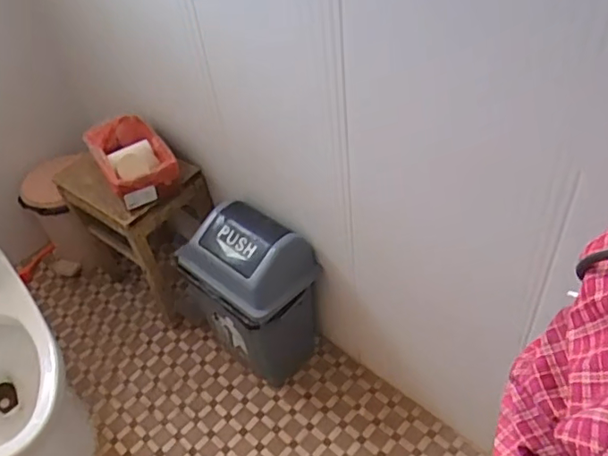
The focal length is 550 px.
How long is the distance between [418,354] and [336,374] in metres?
0.351

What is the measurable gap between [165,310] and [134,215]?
0.435 metres

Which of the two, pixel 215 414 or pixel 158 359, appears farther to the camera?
pixel 158 359

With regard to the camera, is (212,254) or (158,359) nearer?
(212,254)

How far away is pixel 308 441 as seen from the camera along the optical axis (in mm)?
1436

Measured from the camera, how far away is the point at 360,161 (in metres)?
1.070

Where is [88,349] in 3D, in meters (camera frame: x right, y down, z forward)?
(-0.689, 0.388, 1.748)

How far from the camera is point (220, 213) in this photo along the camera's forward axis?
56.81 inches

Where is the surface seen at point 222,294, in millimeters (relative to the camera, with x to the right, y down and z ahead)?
(-199, 162, 1324)

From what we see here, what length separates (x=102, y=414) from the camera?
1.568m

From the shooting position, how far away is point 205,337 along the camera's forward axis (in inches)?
67.64

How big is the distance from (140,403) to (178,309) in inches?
13.47

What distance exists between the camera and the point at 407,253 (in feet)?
3.560

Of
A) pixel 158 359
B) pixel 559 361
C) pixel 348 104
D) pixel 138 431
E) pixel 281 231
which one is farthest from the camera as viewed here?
pixel 158 359

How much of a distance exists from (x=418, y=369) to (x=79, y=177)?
108.9 cm

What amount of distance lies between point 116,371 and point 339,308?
2.332ft

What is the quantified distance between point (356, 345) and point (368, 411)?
190mm

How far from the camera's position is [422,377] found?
1349 millimetres

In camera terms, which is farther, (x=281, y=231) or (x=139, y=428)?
(x=139, y=428)

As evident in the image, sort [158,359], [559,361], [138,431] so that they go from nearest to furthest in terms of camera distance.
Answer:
1. [559,361]
2. [138,431]
3. [158,359]

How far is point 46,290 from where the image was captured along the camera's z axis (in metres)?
1.957

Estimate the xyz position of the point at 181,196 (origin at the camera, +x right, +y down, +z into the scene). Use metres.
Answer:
(-0.358, -0.093, 1.602)

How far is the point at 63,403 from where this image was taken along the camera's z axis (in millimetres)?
1582
